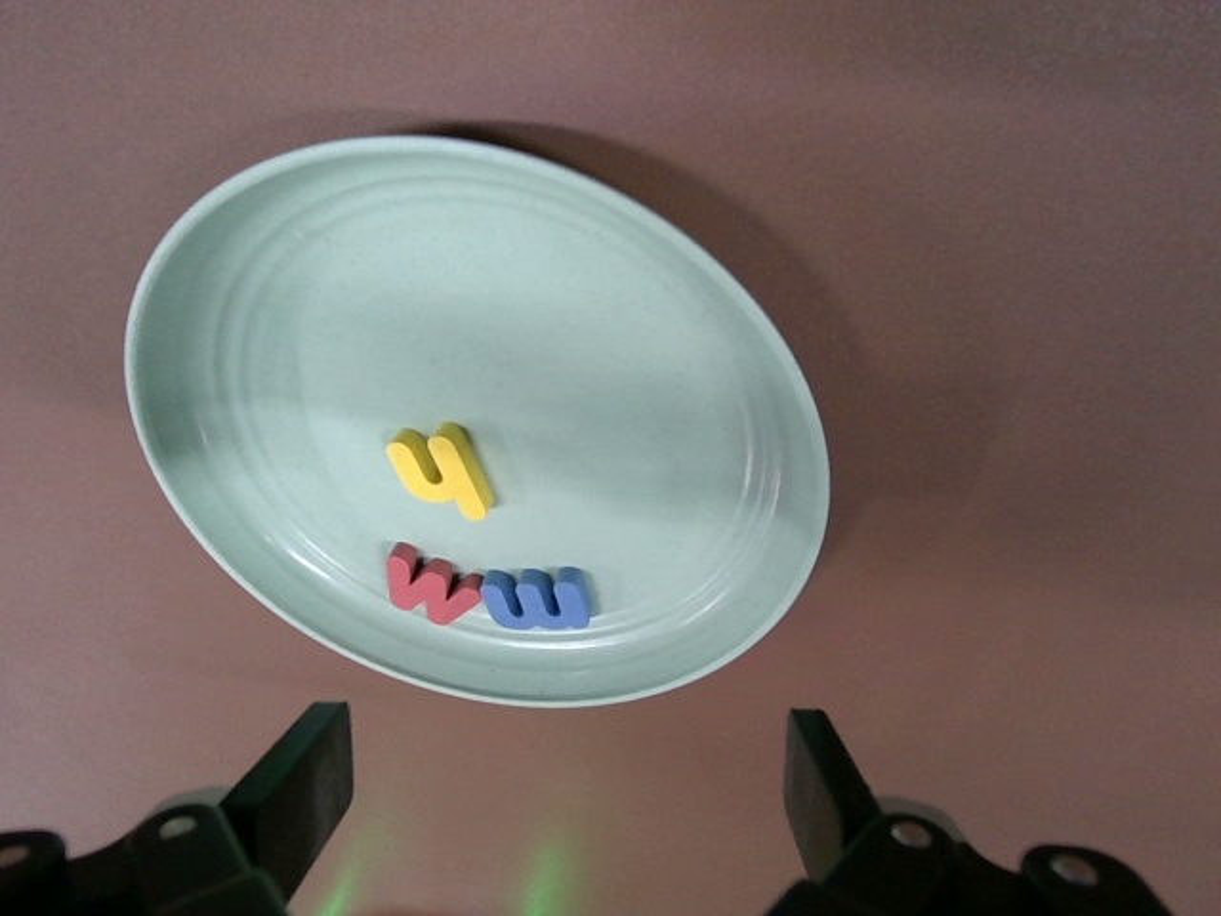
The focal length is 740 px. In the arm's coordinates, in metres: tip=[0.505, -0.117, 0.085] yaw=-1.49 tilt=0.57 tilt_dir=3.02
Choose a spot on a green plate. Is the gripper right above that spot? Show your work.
Green plate: at (247, 304)
Going straight down, the gripper lands at: (616, 498)
Offset right in the picture: about -0.102 m
Offset up in the picture: about 0.063 m
Picture right, in the arm's axes = (cos(yaw), sin(yaw)) = (cos(-1.49), sin(-1.49)) = (0.081, -0.997)
Picture up, in the arm's axes = (-sin(yaw), cos(yaw)) = (0.997, 0.081)
Move = offset right * picture right + offset up * picture up = -0.102 * (0.081, -0.997) + 0.063 * (0.997, 0.081) = (0.055, 0.107) m
New position = tip + move = (0.505, -0.117) + (0.055, 0.107) = (0.560, -0.010) m
Length of the move = sqrt(0.055^2 + 0.107^2) = 0.120 m
Lined up (within 0.02 m)? 0.120 >= 0.02, so no
